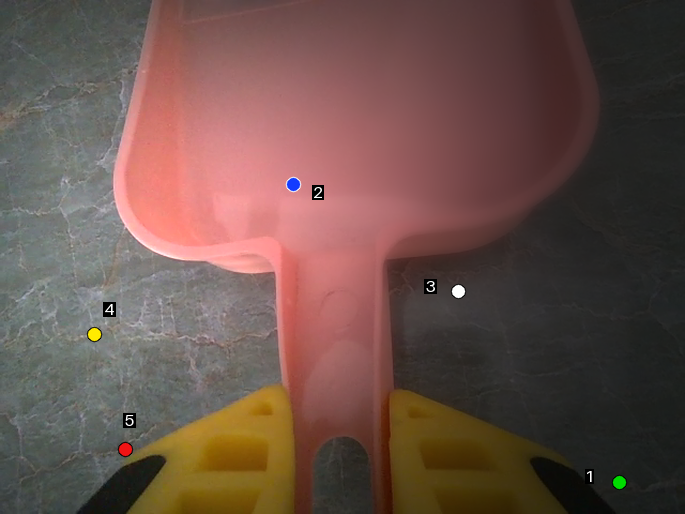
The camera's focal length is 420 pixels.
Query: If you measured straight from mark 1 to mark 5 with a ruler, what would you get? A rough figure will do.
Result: approximately 6 in
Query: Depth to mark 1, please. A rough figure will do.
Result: approximately 4 in
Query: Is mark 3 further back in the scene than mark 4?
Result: nope
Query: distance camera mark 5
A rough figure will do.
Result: approximately 5 in
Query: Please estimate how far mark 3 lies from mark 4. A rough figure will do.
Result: approximately 5 in
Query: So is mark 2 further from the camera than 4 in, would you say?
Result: yep
